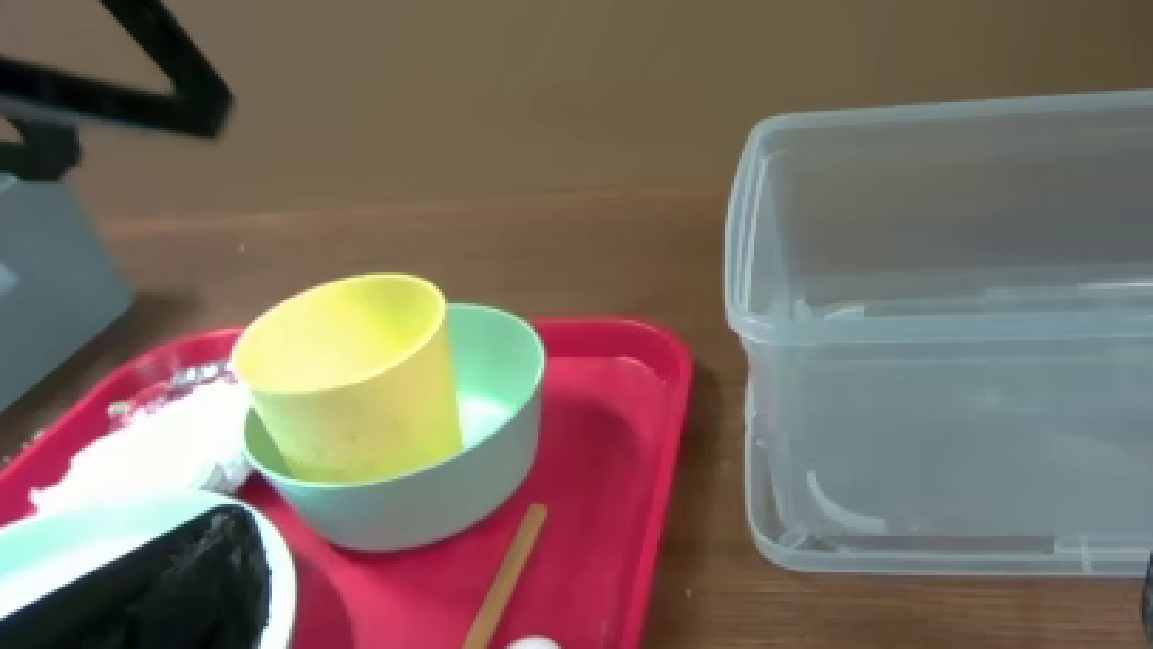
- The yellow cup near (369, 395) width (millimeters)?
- Close to 65 millimeters.
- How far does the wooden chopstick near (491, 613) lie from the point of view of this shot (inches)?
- 12.3 inches.
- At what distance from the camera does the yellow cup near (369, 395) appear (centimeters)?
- Around 30.7 centimeters.
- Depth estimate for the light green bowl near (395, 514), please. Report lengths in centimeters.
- It's about 32.5 centimeters away.
